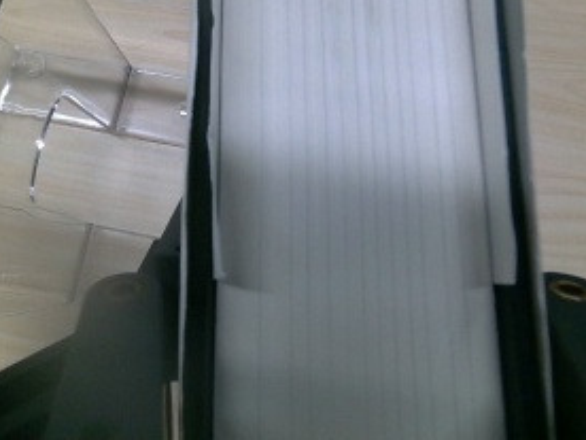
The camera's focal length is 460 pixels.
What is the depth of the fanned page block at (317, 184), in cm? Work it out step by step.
Physical size ≈ 4.2 cm
Endpoints: (215, 184), (506, 184)
Size in pixels = 506 - 215 = 291 px
Distance from the camera = focal length * physical size / size in pixels = 460 * 4.2 / 291 = 6.6 cm
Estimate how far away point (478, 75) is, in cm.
6.8
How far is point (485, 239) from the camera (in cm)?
6.6
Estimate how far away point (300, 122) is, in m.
0.068
